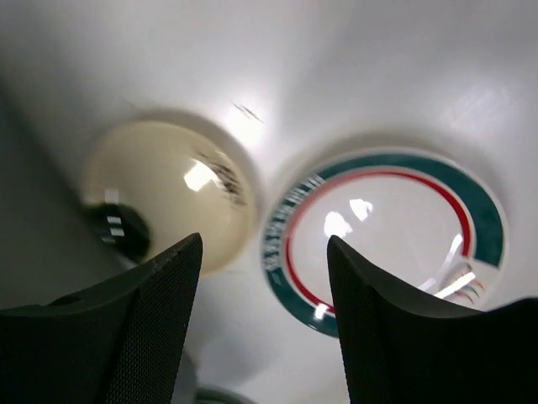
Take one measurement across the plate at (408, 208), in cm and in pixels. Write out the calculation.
Real size ≈ 20.0 cm
Edge pixels: (262, 261), (504, 213)
Size in pixels = sqrt((504 - 262)^2 + (261 - 213)^2) = 247 px
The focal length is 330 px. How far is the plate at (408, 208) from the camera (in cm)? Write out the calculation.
Depth = focal length * real size / size in pixels = 330 * 20.0 / 247 = 26.7 cm
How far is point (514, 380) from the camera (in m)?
0.036
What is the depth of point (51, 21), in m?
0.235
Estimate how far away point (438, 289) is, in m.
0.303
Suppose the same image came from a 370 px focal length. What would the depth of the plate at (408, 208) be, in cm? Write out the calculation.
Depth = focal length * real size / size in pixels = 370 * 20.0 / 247 = 30.0 cm
